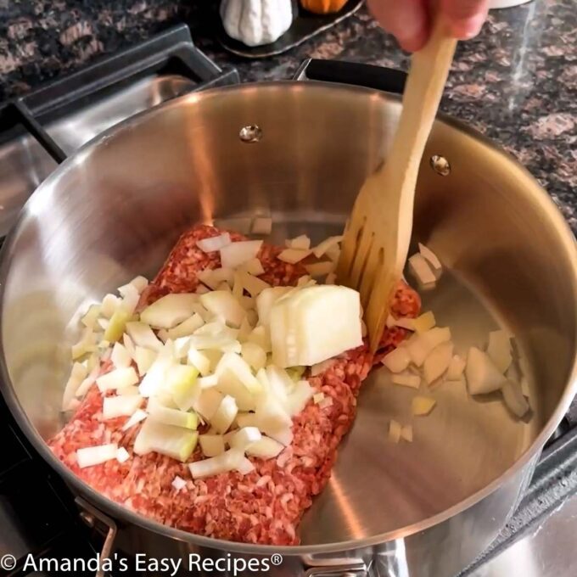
[request] Tell me the actual length of the diced white onion at 482,373.
(A) 1.6 cm
(B) 4.7 cm
(C) 2.7 cm
[reply] (C)
[request] How wide should I open the fingers to get around the diced white onion at 482,373? Use centimetres.
[reply] 1.8 cm.
[request] Let's figure out how wide the raw ground meat at 230,493 is.
(A) 4.1 cm
(B) 7.9 cm
(C) 15.0 cm
[reply] (C)
[request] How far from the chopped onion at 165,440 is the slotted wooden spoon at 395,188?
(A) 9.8 cm
(B) 18.0 cm
[reply] (B)
[request] How far away from the viewer does the slotted wooden spoon at 395,188 sit?
(A) 63.7 cm
(B) 43.5 cm
[reply] (A)
[request] How far into the scene is the chopped onion at 165,440, counting from the camera?
(A) 116.7 cm
(B) 62.4 cm
[reply] (B)
[request] Work out which of the pot handle at 353,75 and the raw ground meat at 230,493 is closer to the camera.
(A) the pot handle
(B) the raw ground meat
[reply] (B)
